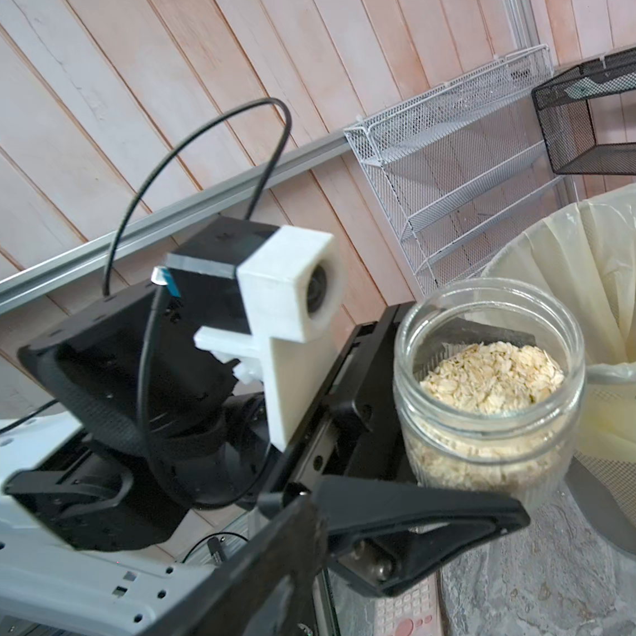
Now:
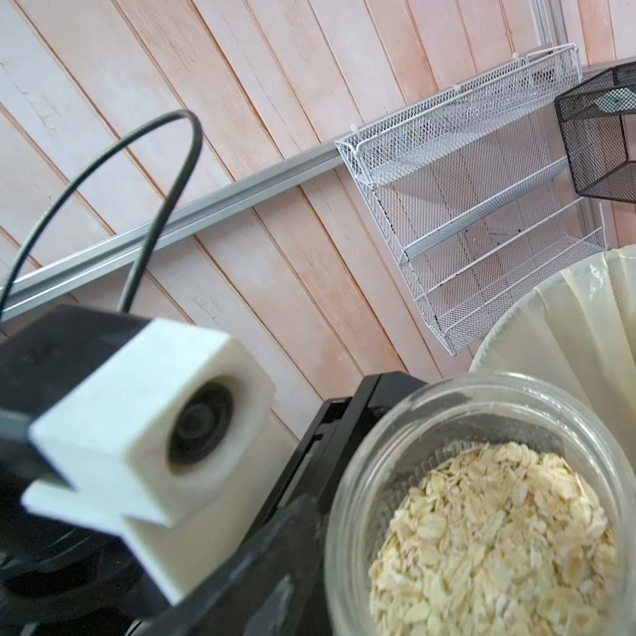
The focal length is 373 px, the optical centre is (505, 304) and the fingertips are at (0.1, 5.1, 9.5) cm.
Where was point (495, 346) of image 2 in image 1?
[493, 275]
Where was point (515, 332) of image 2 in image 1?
[509, 265]
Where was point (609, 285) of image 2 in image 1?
[581, 229]
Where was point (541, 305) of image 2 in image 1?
[528, 245]
